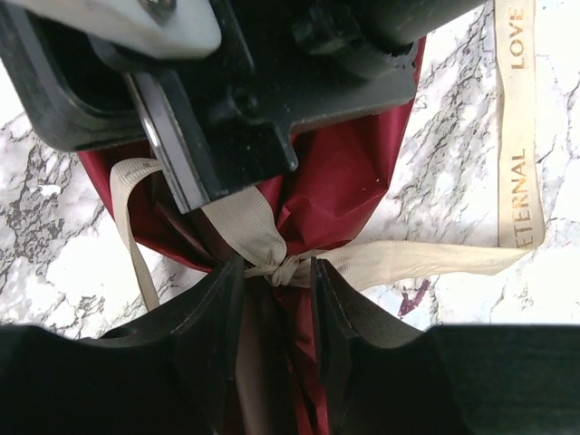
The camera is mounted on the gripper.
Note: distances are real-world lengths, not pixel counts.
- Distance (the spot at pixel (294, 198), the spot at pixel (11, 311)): 14.7 cm
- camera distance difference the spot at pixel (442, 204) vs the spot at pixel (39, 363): 17.3 cm
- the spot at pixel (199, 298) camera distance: 9.6 cm
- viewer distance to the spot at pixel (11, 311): 16.8 cm
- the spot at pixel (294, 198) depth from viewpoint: 14.7 cm
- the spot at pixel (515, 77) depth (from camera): 20.8 cm
